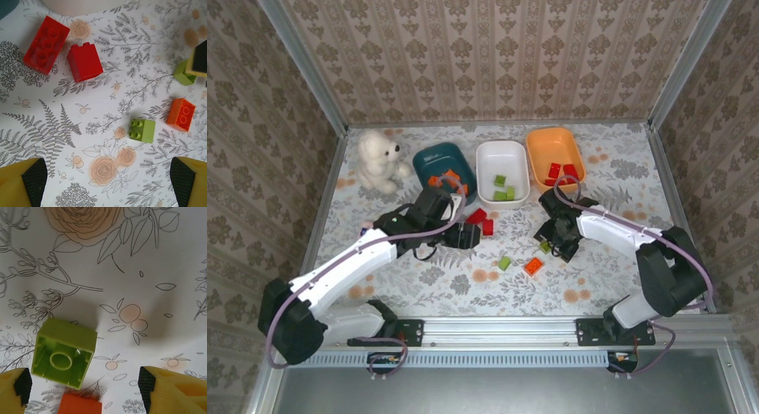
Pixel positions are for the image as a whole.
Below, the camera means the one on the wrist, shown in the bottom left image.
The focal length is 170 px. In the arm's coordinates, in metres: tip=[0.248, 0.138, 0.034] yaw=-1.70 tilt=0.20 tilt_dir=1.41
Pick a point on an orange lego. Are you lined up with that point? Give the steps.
Orange lego: at (79, 405)
Going straight down, the gripper lands at: (85, 371)
Error right in the image: about -0.007 m
Error up in the image: about -0.048 m
Image right, in the arm's axes = (cos(yaw), sin(yaw)) = (cos(-1.70), sin(-1.70)) = (-0.129, -0.992)
Image up, in the arm's axes = (-sin(yaw), cos(yaw)) = (0.992, -0.129)
Move = error right * image right + error up * image up = -0.007 * (-0.129, -0.992) + (-0.048) * (0.992, -0.129) = (-0.047, 0.013) m
Goal = tip + move = (0.248, 0.138) + (-0.047, 0.013) = (0.201, 0.151) m
Length of the move = sqrt((-0.047)^2 + 0.013^2) = 0.049 m
Lined up (within 0.02 m)? 0.049 >= 0.02, so no
